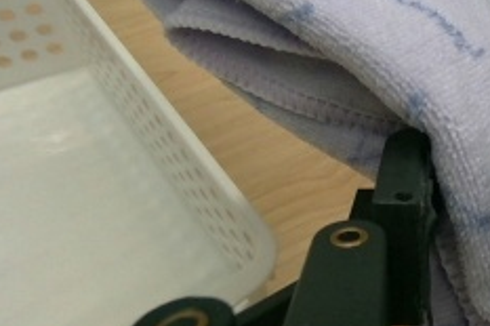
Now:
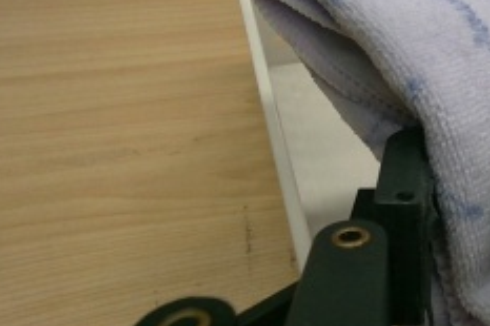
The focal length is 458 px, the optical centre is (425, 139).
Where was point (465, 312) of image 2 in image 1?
moved
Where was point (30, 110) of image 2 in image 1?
out of view
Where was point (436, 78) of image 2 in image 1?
moved
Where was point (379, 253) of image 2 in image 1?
on the gripper
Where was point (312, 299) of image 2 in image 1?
on the gripper
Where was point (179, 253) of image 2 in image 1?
out of view
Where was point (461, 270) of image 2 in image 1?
moved
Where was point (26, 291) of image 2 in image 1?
out of view
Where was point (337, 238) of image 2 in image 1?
on the gripper
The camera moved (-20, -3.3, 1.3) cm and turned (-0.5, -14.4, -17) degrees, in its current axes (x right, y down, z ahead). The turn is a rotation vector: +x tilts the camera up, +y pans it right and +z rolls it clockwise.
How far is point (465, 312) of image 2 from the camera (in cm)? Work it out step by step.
In image 1: it moved, so can't triangulate
Estimated depth ≈ 9.2 cm
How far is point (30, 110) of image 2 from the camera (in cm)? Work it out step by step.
In image 1: out of view, so can't triangulate
Estimated depth ≈ 26.9 cm
